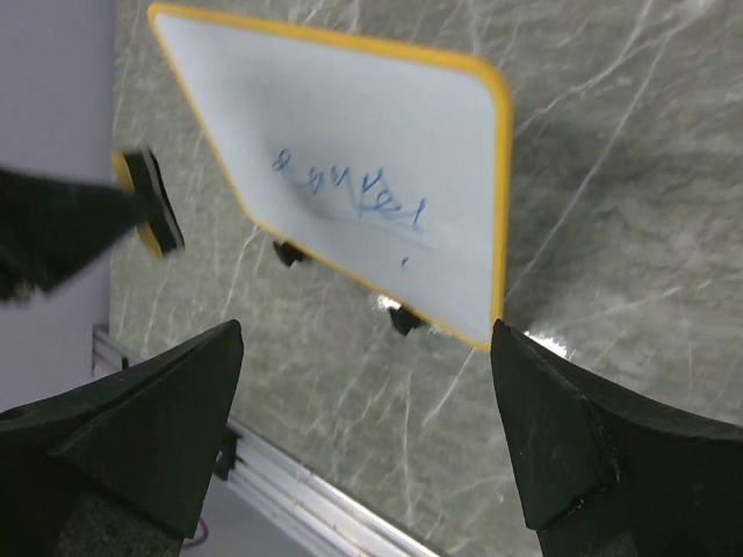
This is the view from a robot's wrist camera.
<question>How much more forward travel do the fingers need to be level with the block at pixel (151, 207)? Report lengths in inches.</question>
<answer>approx. 5.6 inches</answer>
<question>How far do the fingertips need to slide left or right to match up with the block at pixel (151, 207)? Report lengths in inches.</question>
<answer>left: 5.7 inches</answer>
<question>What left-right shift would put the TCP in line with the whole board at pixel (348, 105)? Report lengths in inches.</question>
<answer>left: 0.5 inches</answer>
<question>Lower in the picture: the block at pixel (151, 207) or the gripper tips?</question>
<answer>the gripper tips</answer>
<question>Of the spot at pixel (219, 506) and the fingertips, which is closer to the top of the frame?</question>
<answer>the fingertips</answer>
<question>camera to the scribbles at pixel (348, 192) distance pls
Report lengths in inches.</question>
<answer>approx. 12.3 inches</answer>
